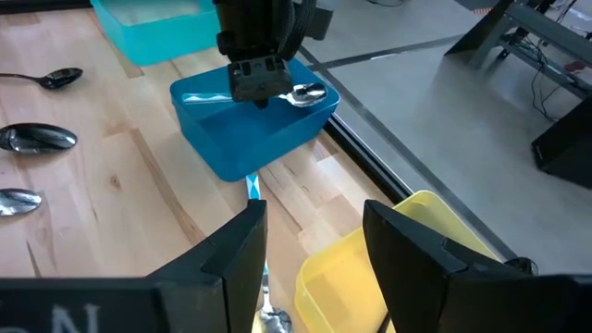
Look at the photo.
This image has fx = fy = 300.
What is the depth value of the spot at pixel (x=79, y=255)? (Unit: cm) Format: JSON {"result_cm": 27}
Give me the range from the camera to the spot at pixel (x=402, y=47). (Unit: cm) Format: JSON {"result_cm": 253}
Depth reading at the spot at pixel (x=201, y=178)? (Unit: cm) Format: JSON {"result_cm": 35}
